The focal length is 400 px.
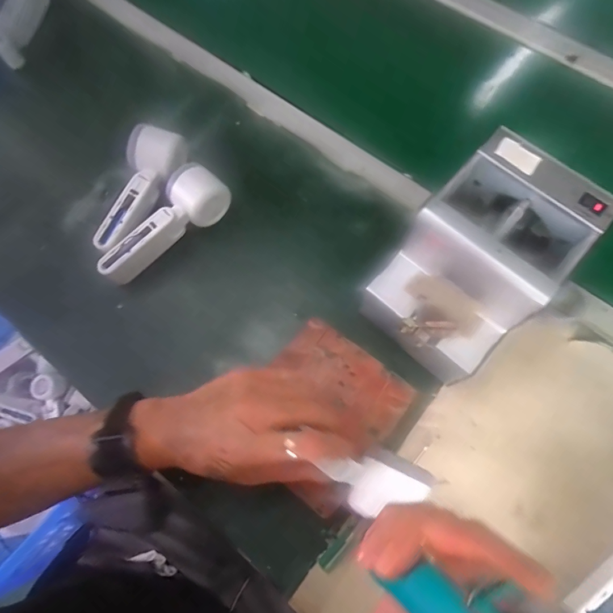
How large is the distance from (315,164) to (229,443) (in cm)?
34.9

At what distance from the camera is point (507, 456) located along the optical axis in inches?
16.10

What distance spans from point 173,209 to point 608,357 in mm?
488

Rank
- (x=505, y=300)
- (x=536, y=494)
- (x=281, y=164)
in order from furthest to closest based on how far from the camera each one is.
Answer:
(x=281, y=164) > (x=536, y=494) > (x=505, y=300)

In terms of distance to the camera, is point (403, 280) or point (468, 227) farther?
point (403, 280)

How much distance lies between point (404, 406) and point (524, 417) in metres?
0.142

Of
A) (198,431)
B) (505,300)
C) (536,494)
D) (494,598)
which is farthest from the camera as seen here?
(536,494)

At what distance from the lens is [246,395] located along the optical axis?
1.001 feet

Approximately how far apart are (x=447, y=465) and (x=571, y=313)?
210 mm

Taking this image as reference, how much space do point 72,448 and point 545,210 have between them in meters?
0.438

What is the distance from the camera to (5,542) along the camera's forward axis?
775mm

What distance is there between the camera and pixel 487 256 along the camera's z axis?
0.346 metres

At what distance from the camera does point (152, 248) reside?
446 mm

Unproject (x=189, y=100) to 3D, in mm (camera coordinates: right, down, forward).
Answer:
(-151, -267, 525)

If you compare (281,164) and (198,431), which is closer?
(198,431)

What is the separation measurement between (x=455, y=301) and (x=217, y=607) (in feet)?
1.533

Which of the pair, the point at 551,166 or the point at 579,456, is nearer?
the point at 551,166

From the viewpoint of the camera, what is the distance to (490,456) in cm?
40.7

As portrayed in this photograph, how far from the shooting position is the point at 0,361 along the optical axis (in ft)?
2.726

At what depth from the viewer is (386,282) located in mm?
389

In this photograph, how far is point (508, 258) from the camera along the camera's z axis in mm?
342

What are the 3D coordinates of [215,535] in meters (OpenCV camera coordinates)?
(-0.114, 0.290, 0.512)

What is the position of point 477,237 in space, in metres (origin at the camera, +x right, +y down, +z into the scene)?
(0.144, -0.058, 0.342)
